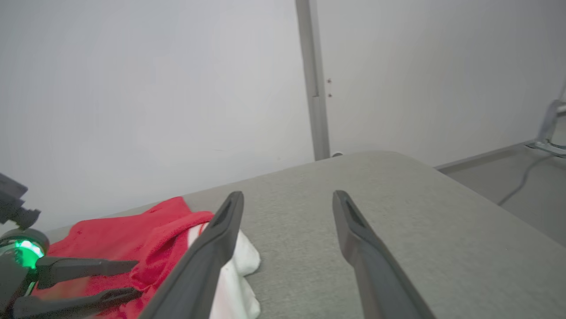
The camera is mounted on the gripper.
Depth of the grey upright post located at (311,80) from the viewer?
Answer:
54.6 cm.
Depth of the spot at pixel (292,128) from the viewer?
Answer:
55.2 cm.
Depth of the spot at pixel (155,119) from the viewer?
Answer:
47.5 cm.
Depth of the spot at pixel (241,159) from the viewer?
Answer:
55.2 cm.
Depth of the spot at pixel (412,217) from the viewer?
Answer:
26.9 cm.
Depth of the spot at pixel (315,307) from the viewer?
Answer:
19.7 cm.
Is the spot at pixel (510,230) more distant from the camera than 10 cm? Return a boolean.
Answer:
True
i need the depth for the spot at pixel (48,30)
Answer:
38.0 cm.
